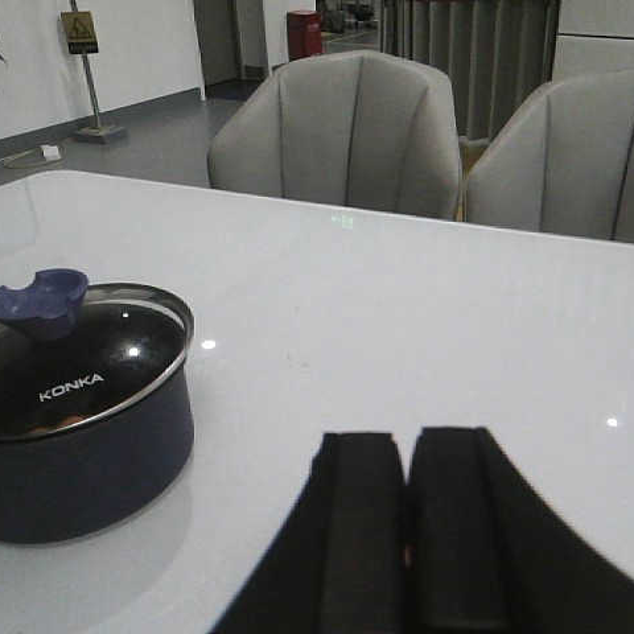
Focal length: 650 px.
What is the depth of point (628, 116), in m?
1.064
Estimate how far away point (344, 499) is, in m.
0.094
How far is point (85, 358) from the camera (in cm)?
41.4
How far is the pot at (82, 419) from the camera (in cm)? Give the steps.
Real size: about 16.3 cm
Edges: (83, 275), (83, 534)
Size in the image = 534 - 275 = 259 px
Depth = focal length * real size / size in the image = 650 * 16.3 / 259 = 40.9 cm
